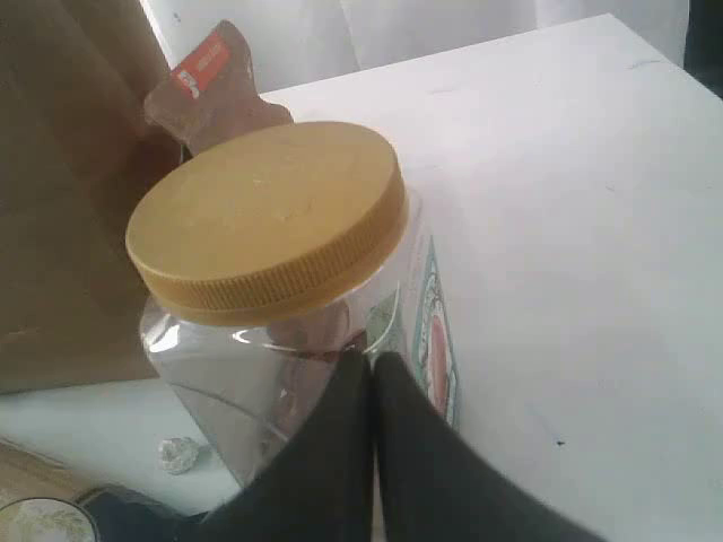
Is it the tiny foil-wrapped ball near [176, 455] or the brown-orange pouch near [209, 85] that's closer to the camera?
It's the brown-orange pouch.
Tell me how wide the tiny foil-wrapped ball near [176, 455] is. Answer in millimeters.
It measures about 22 mm.
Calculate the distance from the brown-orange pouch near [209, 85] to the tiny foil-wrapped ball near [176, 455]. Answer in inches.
~8.0 in
